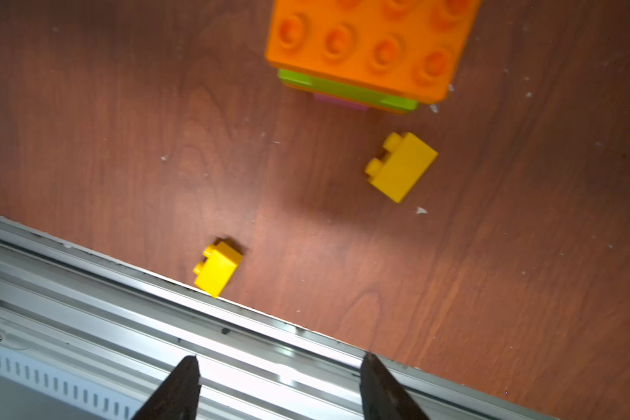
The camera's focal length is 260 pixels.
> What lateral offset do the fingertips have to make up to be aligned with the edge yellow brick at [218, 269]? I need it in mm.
45 mm to the left
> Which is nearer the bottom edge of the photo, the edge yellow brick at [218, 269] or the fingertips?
the fingertips
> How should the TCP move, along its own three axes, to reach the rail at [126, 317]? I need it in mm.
131 mm to the left, 73 mm down, 97 mm forward
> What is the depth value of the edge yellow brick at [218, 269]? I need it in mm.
about 179 mm
